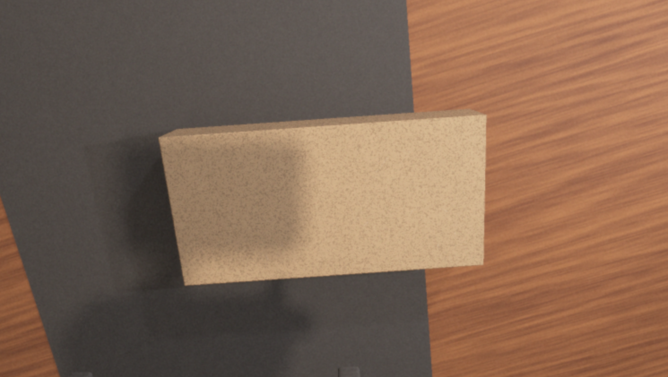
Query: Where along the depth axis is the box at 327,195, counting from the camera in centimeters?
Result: Approximately 31.4cm
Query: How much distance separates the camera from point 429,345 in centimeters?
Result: Approximately 39.3cm
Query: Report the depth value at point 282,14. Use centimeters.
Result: Approximately 32.0cm
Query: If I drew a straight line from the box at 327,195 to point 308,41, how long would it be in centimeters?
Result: Approximately 11.1cm
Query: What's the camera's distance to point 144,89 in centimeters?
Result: Approximately 33.4cm
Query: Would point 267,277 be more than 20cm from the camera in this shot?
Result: Yes
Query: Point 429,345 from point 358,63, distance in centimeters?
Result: Approximately 24.4cm
